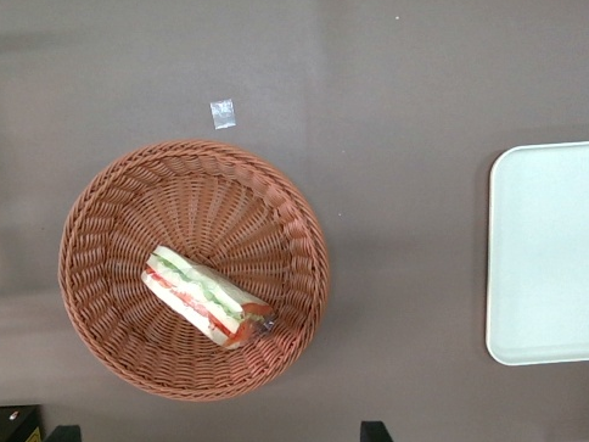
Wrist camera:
Which lateral side of the round reddish-brown wicker basket at (104, 225), as seen in the photo, are the fingertips on? Format: JSON
Answer:
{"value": "right"}
Looking at the picture, would you say the round reddish-brown wicker basket at (104, 225) is left or right of the sandwich? Format: JSON
Answer:
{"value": "left"}
If the gripper were moved 650 millimeters forward, would its fingertips stop short of the sandwich? Format: JSON
Answer:
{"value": false}
